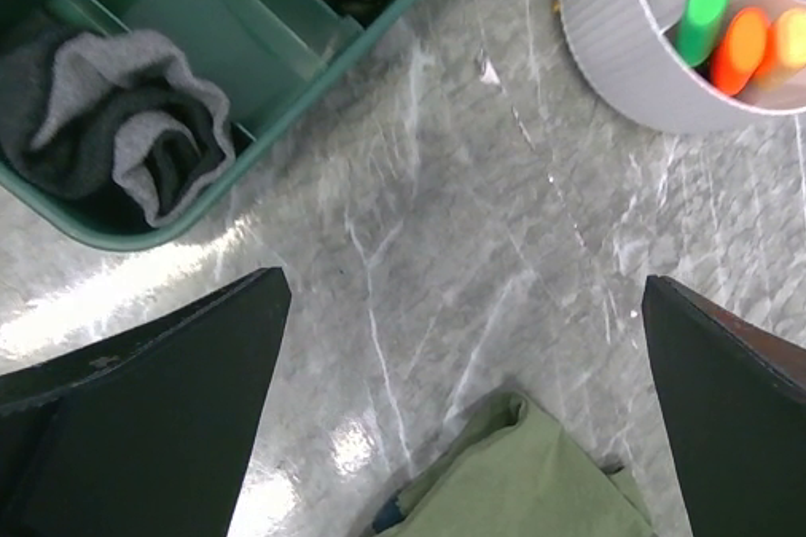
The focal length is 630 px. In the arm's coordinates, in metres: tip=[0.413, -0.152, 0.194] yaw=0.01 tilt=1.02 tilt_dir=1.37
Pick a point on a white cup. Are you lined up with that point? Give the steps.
White cup: at (618, 48)
Spot straight below the gripper: (366, 280)
Gap right in the picture: about 0.105 m
Gap up in the picture: about 0.110 m
Picture right, in the arm's axes = (cos(yaw), sin(yaw)) = (cos(0.01), sin(0.01)) = (1.000, 0.010)
Picture up, in the arm's axes = (-sin(yaw), cos(yaw)) = (-0.010, 1.000)
Move = gap right * picture right + gap up * picture up = 0.105 * (1.000, 0.010) + 0.110 * (-0.010, 1.000) = (0.104, 0.111) m
Goal = tip + move = (0.413, -0.152) + (0.104, 0.111) = (0.517, -0.041) m
Length of the move = sqrt(0.104^2 + 0.111^2) = 0.152 m
Lined up (within 0.02 m)? 0.152 >= 0.02, so no
